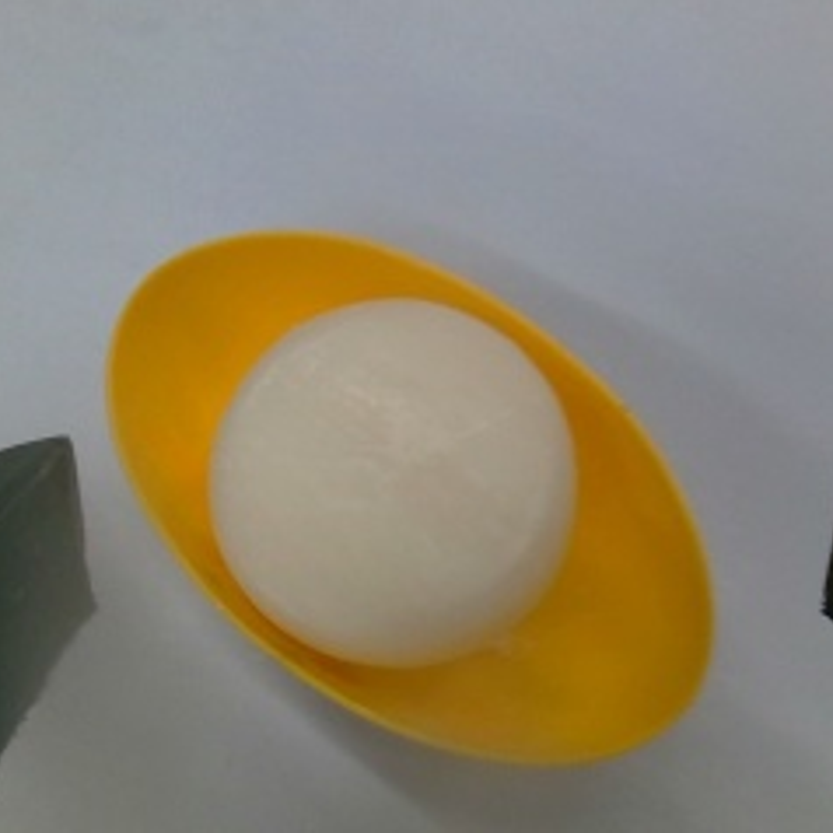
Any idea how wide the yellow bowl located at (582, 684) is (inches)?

3.0 inches.

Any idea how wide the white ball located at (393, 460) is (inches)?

2.5 inches.

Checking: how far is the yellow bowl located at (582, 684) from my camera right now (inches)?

5.3 inches.

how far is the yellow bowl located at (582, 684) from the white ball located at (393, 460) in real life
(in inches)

2.1 inches.

